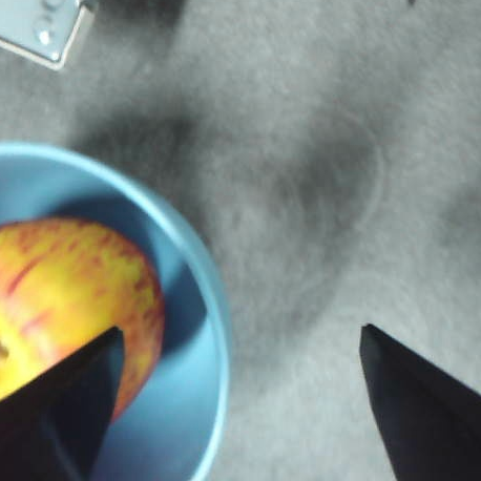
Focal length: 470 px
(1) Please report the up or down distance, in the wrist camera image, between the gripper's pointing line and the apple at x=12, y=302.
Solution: 1 cm up
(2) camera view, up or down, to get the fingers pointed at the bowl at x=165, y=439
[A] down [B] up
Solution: A
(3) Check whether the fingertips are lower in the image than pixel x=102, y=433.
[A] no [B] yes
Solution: A
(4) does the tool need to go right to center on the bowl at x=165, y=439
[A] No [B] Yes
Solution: A
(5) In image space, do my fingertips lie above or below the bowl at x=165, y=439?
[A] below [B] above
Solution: B
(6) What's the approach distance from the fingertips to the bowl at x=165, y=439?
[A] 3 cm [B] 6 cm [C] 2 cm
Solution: C
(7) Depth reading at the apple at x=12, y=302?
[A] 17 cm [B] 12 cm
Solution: B
